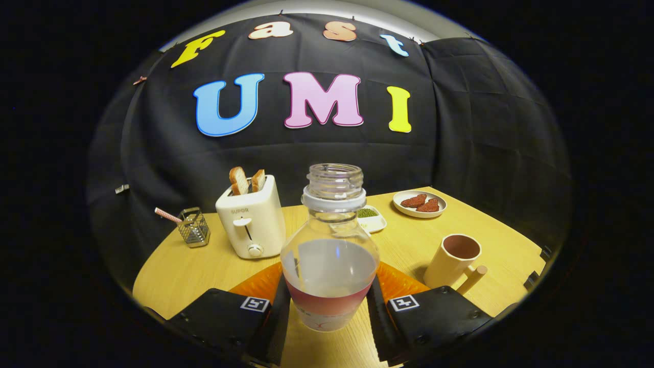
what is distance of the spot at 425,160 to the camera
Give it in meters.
Estimated at 0.902 m.
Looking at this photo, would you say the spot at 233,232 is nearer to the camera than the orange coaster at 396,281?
nope
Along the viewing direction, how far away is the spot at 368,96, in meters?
I'd say 0.649 m.
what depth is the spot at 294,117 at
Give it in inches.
Estimated at 22.9 in.
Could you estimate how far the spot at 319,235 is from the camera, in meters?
It's 0.093 m away.
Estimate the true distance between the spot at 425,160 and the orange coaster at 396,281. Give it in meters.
Straight line: 1.015 m.
